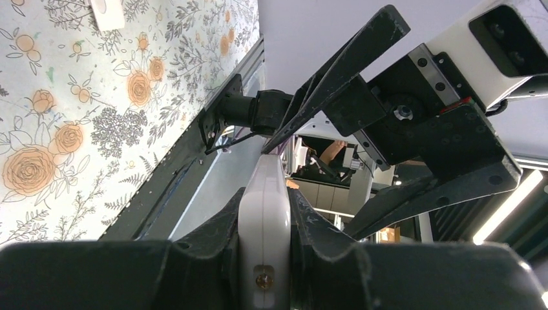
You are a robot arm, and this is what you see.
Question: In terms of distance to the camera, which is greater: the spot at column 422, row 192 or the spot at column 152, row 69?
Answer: spot at column 152, row 69

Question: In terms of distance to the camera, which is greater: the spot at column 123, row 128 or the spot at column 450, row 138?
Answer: spot at column 123, row 128

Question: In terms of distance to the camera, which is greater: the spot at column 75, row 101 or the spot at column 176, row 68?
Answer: spot at column 176, row 68

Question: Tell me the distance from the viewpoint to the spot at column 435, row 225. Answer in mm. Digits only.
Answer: 4263

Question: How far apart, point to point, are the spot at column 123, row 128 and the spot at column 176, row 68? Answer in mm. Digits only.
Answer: 132

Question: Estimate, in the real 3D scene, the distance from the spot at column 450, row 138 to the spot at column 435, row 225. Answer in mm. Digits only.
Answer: 4827

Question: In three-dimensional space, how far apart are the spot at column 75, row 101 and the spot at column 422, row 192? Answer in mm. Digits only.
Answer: 303

